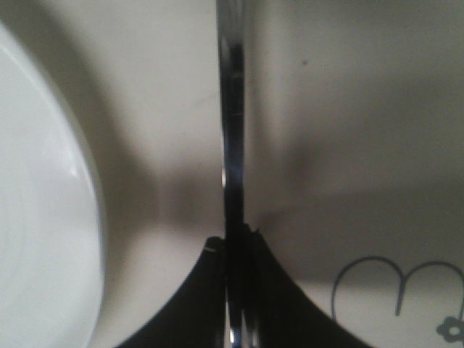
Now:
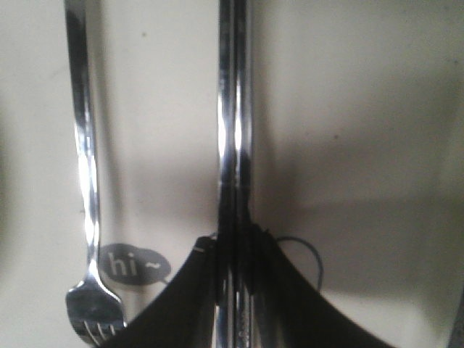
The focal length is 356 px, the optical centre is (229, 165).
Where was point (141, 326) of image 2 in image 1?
on the gripper
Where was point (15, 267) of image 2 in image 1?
[133, 299]
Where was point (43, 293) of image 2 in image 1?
hidden
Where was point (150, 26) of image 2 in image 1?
[312, 54]
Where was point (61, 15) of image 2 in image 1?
[216, 42]
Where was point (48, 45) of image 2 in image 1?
[199, 72]
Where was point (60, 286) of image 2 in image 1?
hidden
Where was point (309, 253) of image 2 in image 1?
[458, 275]
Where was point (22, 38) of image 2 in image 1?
[169, 65]
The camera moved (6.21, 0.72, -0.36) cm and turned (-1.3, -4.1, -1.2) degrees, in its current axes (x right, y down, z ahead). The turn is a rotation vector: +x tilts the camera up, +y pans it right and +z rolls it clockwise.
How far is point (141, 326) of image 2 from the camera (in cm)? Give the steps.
Match in image 1: it moves with the camera, so can't triangulate
Estimated depth ≈ 6.8 cm
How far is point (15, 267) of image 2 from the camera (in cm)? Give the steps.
Match in image 1: (133, 299)
Lens distortion: small
With the camera's turn undone = (133, 299) rotated by (1.3, 4.1, 1.2) degrees = (158, 286)
Parallax in x = 158 − 15 = 143 px
Pixels from centre = 158 − 229 = -71 px
Depth = (focal length × move right − pixels from centre × move ahead) / parallax = (356 × 6.21 − (-71) × (-0.36)) / 143 = (2210.76 − 25.56) / 143 = 2185.2 / 143 = 15.3 cm
